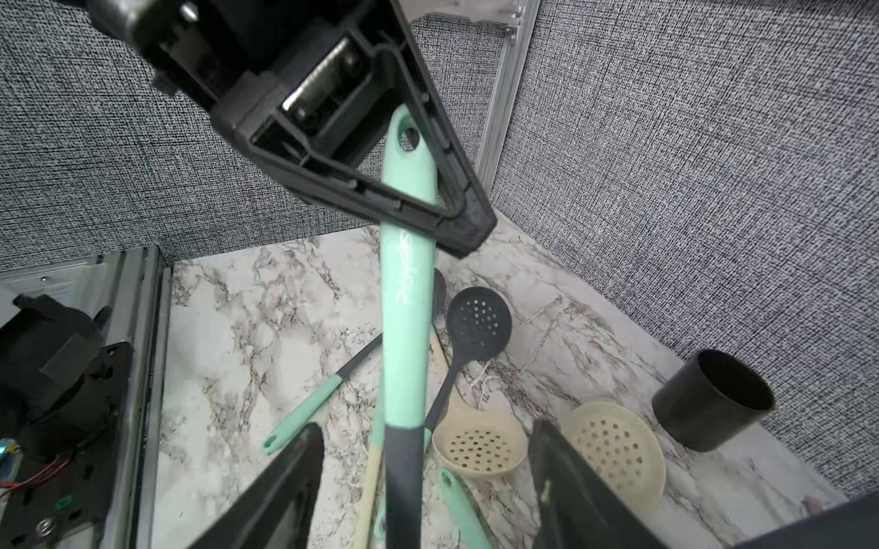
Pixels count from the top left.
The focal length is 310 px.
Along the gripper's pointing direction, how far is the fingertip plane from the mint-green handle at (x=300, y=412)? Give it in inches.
7.5 in.
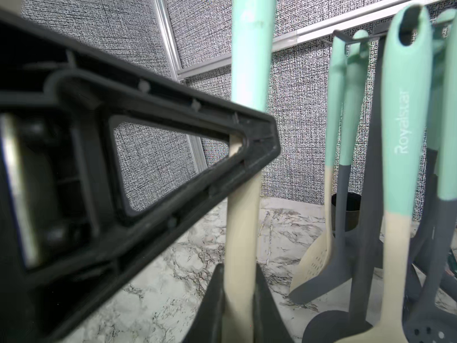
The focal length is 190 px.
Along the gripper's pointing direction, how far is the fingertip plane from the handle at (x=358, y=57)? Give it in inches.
3.8 in.
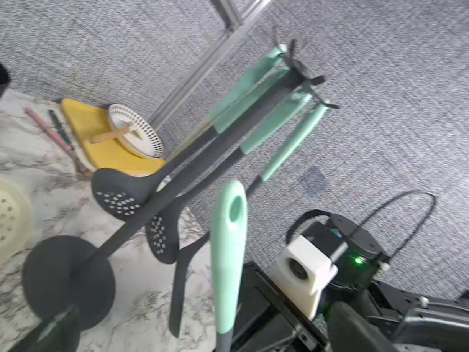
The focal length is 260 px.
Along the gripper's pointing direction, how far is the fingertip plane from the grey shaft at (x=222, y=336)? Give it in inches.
1.9 in.
